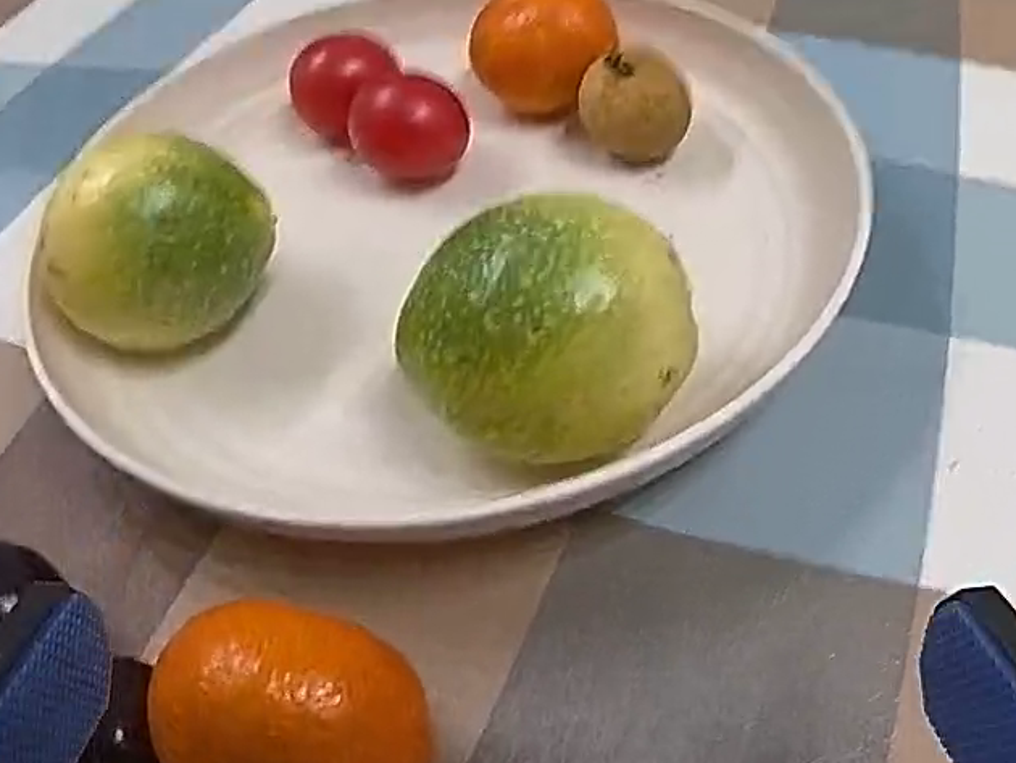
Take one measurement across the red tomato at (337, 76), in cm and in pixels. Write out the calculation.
Physical span ≈ 3.1 cm
Endpoints: (305, 124), (367, 35)
Span in pixels = √((367 - 305)² + (124 - 35)²) = 108 px
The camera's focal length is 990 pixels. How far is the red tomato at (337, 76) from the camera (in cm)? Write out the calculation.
Distance = focal length · physical span / span in pixels = 990 · 3.1 / 108 = 28.4 cm
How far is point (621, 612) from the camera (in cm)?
17.2
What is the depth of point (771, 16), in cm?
32.3
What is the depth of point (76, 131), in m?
0.316
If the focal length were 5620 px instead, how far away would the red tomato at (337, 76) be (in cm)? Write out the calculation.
Distance = focal length · physical span / span in pixels = 5620 · 3.1 / 108 = 161.3 cm
